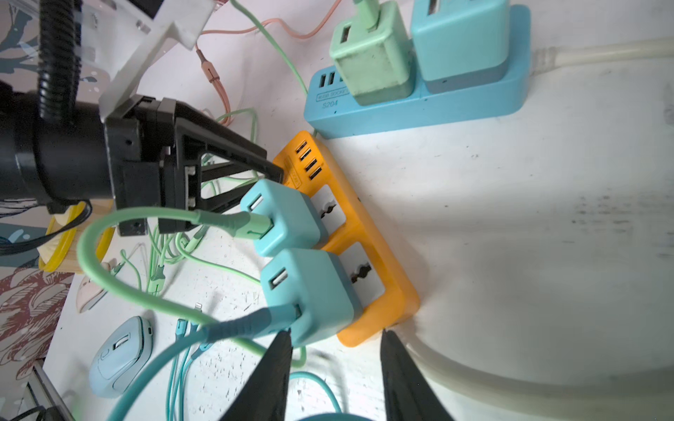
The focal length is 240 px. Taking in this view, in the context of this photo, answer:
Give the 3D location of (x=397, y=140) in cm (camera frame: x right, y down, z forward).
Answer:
(5.0, -5.1, 19.1)

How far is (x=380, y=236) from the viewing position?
0.167 metres

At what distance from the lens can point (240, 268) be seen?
0.250 meters

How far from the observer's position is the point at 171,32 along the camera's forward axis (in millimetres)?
134

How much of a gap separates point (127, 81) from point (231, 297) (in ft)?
0.628

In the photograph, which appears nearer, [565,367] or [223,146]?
[565,367]

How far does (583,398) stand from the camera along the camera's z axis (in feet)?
0.349

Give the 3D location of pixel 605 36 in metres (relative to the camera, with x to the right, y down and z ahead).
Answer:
(0.156, -0.092, 0.136)

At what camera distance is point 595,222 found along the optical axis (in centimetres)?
11.9

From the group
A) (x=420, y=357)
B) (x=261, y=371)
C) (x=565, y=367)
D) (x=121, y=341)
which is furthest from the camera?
(x=121, y=341)

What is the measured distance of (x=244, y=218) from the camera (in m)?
0.122

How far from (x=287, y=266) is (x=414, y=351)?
0.313ft

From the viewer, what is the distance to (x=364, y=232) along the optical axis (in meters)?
0.151

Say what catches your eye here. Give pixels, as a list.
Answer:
- mint green cable (153, 212)
- teal cable (222, 327)

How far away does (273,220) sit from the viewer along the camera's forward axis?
0.137 meters

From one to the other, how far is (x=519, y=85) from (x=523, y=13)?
38 mm

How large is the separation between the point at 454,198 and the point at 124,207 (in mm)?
201

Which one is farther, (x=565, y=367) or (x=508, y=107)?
(x=508, y=107)
